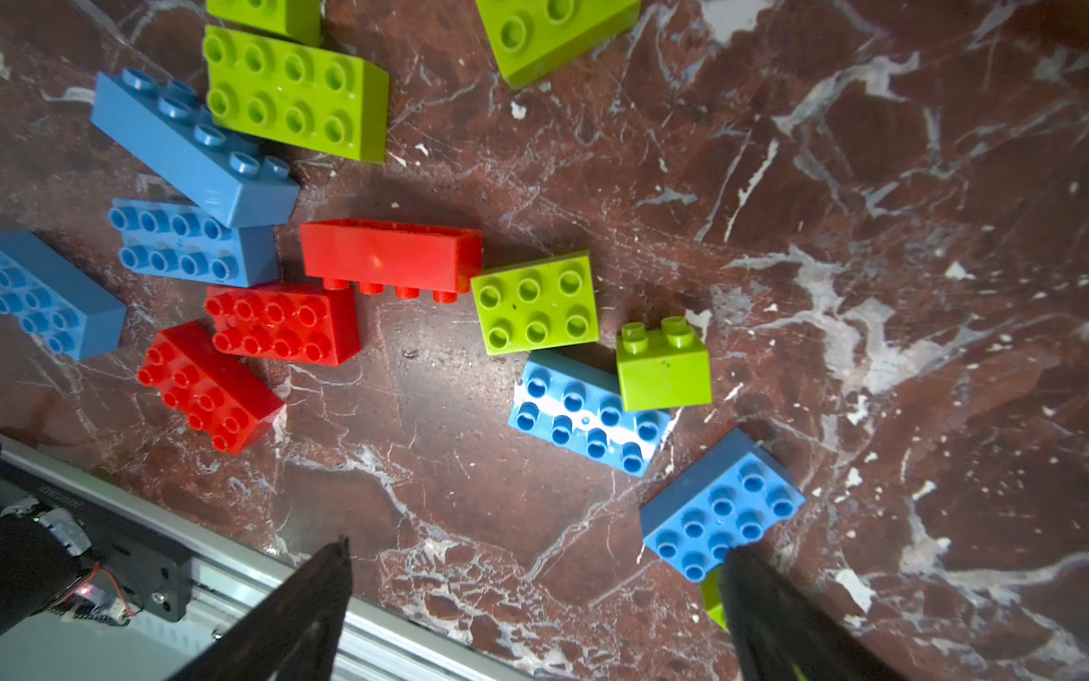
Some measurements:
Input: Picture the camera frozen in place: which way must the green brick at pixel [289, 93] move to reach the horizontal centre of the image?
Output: Right
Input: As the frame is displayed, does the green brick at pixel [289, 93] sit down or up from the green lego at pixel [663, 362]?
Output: Up
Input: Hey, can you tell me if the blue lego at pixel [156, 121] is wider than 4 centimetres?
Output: No
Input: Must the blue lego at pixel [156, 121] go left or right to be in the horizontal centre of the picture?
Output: Right
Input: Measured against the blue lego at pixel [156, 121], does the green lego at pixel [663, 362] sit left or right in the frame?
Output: Right
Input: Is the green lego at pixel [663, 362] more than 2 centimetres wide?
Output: Yes
